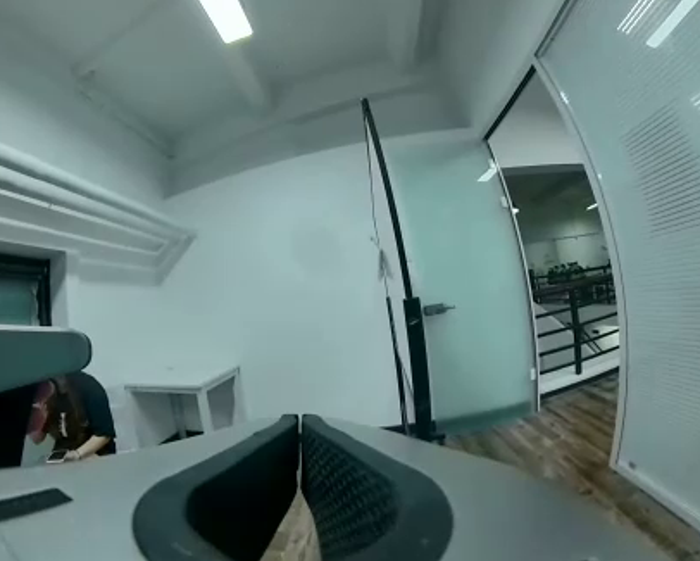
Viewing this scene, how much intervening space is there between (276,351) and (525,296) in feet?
6.81

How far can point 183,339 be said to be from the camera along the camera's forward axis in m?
2.12

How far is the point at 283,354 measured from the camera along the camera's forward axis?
6.818 ft

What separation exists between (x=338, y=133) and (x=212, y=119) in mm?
1456

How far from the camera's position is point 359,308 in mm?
2066

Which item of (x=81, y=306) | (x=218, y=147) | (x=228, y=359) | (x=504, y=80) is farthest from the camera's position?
(x=218, y=147)

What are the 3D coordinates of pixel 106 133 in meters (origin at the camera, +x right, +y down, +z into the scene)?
(-2.068, -1.349, 1.506)

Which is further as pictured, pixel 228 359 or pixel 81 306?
pixel 228 359

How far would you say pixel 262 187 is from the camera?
221.1 centimetres

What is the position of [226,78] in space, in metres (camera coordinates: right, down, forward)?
(-1.087, -1.964, 1.960)

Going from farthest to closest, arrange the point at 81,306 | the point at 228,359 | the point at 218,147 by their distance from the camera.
the point at 218,147 > the point at 228,359 > the point at 81,306

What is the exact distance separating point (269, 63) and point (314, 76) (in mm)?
510

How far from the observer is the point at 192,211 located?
2.23 metres

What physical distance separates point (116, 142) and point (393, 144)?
8.293ft

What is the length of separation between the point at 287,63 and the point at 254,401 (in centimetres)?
318.8

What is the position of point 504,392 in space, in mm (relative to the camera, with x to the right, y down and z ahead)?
(1278, 882, 1942)

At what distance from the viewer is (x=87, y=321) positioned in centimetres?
130.2

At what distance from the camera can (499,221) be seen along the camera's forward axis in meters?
2.04

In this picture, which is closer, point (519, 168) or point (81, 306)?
point (81, 306)

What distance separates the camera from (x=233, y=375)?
204.9 cm

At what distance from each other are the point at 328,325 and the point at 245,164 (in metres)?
1.72

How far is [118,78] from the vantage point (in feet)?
4.52

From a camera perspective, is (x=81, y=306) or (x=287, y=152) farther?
(x=287, y=152)
